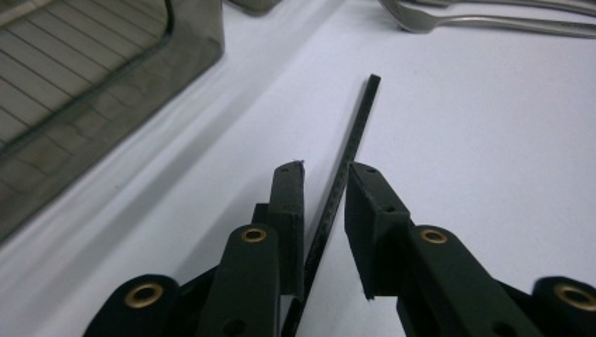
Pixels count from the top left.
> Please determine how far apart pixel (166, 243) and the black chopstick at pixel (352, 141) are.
Estimated: 9.5 cm.
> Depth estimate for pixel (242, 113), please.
Roughly 15.2 cm from the viewpoint.
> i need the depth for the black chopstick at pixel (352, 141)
Maybe 15.2 cm.
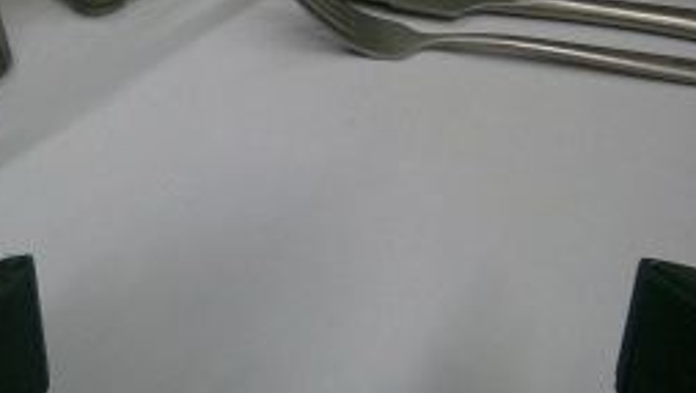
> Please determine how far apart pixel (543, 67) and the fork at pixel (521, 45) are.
Estimated: 1.2 cm.
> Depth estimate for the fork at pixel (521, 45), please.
Roughly 23.3 cm from the viewpoint.
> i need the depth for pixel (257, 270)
Maybe 15.4 cm.
